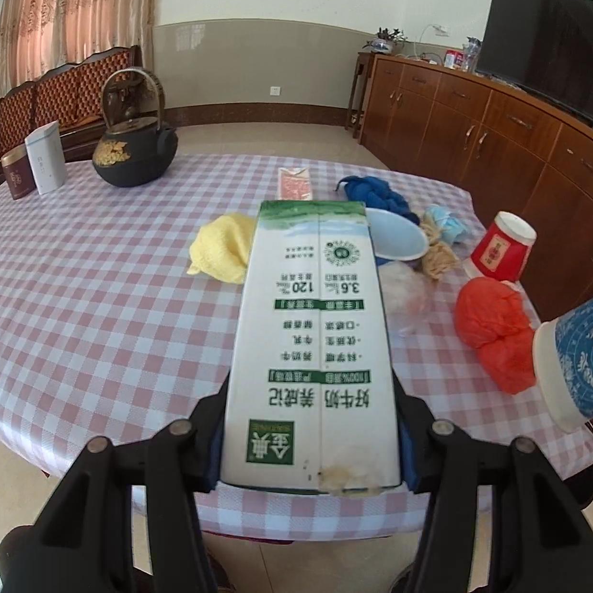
- Jaw opening for the white milk carton at 311,423 (mm)? Answer in a sentence.
- The width of the white milk carton at 311,423 is 52 millimeters.
- Along the viewing direction, how far away is the yellow cloth at 220,248 (mm)? Answer in a sentence.
- The yellow cloth at 220,248 is at a depth of 226 millimeters.
- From the white milk carton at 311,423, how far is the yellow cloth at 220,248 (mm)? Answer in a sentence.
- The distance from the white milk carton at 311,423 to the yellow cloth at 220,248 is 178 millimeters.
